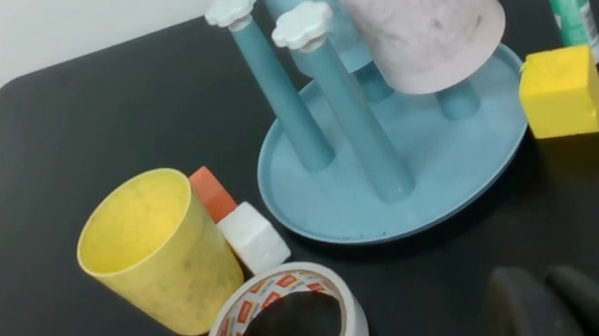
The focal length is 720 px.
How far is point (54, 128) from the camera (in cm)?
68.4
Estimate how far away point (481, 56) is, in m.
0.36
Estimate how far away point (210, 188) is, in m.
0.46
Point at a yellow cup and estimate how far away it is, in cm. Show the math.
Pixel: (186, 272)
Opposite edges: (102, 201), (234, 291)
Apparent size = √((234 - 102)² + (291 - 201)²) = 160 px
Real size ≈ 9.0 cm
Distance = focal length · real size / apparent size = 720 · 9.0 / 160 = 40.5 cm
